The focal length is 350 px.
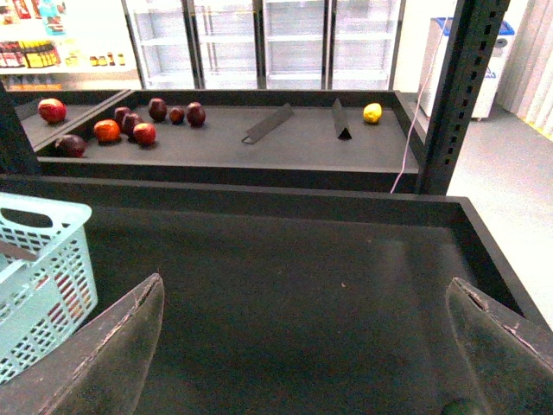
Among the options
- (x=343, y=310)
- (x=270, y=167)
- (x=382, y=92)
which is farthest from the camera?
(x=382, y=92)

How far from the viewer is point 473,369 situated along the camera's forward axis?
3.43 inches

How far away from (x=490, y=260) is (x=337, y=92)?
1.051 m

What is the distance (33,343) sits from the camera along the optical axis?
1.541ft

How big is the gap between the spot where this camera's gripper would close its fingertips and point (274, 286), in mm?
553

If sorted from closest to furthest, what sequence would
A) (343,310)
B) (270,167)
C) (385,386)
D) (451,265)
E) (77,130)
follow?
(385,386)
(343,310)
(451,265)
(270,167)
(77,130)

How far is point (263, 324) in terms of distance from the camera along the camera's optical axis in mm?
571

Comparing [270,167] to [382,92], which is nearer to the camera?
[270,167]

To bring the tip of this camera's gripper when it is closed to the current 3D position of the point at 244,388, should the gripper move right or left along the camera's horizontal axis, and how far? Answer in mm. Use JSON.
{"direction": "left", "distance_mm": 53}

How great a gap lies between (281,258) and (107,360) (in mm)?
638

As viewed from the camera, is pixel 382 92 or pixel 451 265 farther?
pixel 382 92

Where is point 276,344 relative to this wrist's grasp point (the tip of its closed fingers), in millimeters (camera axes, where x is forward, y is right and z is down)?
(439, -9, 186)

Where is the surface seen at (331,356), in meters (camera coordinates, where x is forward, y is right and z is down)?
(0.518, 0.082, 0.219)

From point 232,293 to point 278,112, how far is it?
3.045 ft

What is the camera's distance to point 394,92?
1.421 m

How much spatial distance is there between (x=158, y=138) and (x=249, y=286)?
32.75 inches

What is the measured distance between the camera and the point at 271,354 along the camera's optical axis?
52.5cm

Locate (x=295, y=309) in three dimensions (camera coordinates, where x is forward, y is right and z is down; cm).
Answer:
(59.7, 3.3, 16.9)

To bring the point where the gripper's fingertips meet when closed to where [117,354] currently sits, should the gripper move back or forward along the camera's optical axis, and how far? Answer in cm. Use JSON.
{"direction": "back", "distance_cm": 2.6}

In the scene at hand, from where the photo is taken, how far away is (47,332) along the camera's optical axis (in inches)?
19.78

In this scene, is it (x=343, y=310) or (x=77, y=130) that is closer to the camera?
(x=343, y=310)

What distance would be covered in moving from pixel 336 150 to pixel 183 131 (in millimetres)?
591

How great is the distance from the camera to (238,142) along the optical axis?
120.4 cm

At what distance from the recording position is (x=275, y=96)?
4.905 feet

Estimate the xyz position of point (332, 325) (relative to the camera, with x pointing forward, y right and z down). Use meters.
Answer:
(0.566, 0.091, 0.188)

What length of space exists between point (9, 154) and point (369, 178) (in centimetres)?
92.7

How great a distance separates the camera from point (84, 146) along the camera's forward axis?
1.128 m
